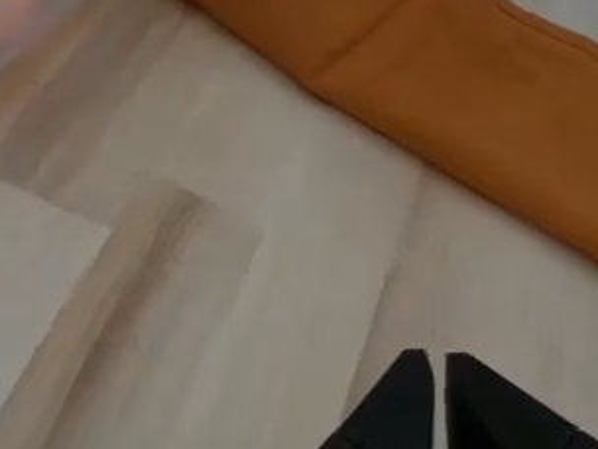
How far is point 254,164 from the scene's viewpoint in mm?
248

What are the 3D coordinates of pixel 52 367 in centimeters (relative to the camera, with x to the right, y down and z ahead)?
(-7.1, 4.2, 19.3)

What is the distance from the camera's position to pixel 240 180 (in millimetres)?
243

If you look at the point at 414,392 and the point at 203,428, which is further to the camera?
the point at 203,428

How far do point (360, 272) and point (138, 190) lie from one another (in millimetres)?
83

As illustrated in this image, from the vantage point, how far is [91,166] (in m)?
0.230

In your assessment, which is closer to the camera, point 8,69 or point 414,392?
point 414,392

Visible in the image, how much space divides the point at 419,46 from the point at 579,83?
96 mm

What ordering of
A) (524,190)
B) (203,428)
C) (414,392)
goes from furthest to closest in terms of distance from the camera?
(524,190)
(203,428)
(414,392)

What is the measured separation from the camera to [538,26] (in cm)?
32.9

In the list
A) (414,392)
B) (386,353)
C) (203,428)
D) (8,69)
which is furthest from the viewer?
(8,69)

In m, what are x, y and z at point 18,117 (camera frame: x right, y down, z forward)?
(-0.094, -0.036, 0.233)

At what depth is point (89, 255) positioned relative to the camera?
0.213 metres

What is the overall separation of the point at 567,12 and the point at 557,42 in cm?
4.1

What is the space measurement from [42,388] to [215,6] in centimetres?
16.5

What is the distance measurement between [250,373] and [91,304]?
5.3cm

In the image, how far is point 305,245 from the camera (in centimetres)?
23.5

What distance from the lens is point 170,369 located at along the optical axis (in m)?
0.201

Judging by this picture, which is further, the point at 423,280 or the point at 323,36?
the point at 323,36

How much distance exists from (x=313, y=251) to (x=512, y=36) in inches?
6.36

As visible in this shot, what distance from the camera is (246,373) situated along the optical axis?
0.674 ft

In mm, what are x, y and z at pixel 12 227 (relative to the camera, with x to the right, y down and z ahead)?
(-88, 2, 212)

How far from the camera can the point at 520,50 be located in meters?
0.312
